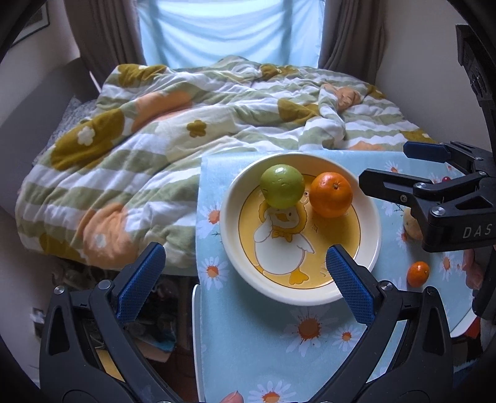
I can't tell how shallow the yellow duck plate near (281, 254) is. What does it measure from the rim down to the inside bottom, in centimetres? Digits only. 2.9
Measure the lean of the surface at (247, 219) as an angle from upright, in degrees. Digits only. 82
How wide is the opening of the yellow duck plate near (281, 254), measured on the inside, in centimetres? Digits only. 18.6
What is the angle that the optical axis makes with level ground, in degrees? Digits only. 58
